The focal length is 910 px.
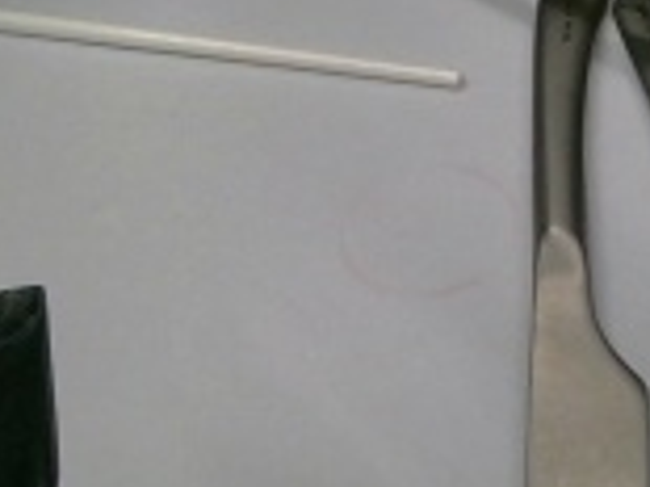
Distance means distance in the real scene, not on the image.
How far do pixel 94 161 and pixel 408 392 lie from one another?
0.113 m

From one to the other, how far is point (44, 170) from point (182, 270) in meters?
0.059

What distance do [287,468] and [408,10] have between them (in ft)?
0.473

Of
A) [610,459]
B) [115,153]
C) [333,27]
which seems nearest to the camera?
[610,459]

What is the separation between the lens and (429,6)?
0.257 m

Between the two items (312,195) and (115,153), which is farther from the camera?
(115,153)

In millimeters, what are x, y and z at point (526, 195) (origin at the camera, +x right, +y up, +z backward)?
(45, 11, -200)

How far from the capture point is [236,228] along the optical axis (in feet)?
0.695

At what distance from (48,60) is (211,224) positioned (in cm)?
9.8

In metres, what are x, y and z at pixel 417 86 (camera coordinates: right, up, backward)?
(0.024, 0.040, -0.234)

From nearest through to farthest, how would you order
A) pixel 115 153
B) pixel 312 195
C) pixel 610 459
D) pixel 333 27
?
1. pixel 610 459
2. pixel 312 195
3. pixel 115 153
4. pixel 333 27

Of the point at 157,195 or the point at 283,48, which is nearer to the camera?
the point at 157,195

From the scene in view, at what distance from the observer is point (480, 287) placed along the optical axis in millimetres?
185

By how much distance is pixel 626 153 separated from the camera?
202mm

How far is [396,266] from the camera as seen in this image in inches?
7.62

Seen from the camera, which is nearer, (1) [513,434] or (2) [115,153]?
(1) [513,434]

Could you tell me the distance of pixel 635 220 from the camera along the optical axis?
18.8cm

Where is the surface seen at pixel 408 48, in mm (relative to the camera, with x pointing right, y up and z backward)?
(23, 52, -246)

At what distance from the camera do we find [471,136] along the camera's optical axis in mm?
216

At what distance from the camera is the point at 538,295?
0.586 ft

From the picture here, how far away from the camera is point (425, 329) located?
0.592 ft

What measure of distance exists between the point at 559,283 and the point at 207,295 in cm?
7.5
